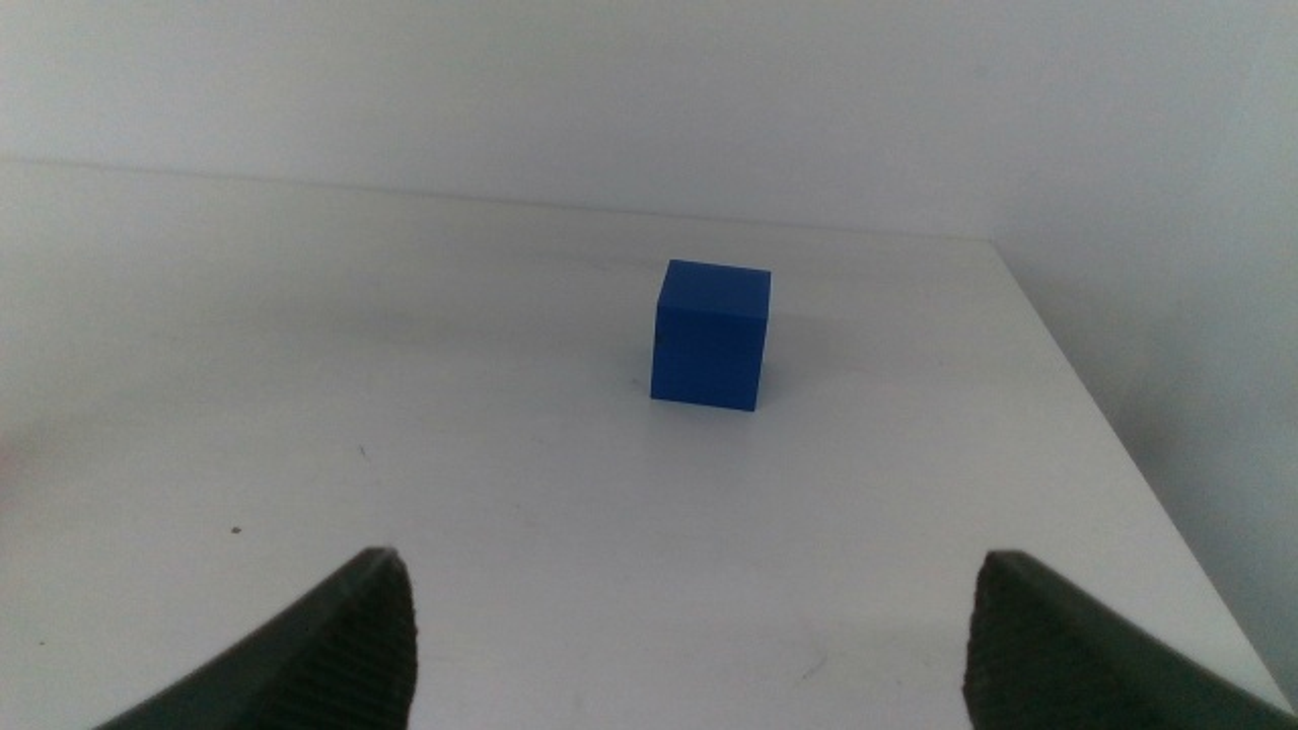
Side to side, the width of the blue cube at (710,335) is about 5.1 cm.
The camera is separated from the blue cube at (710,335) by 42.2 cm.
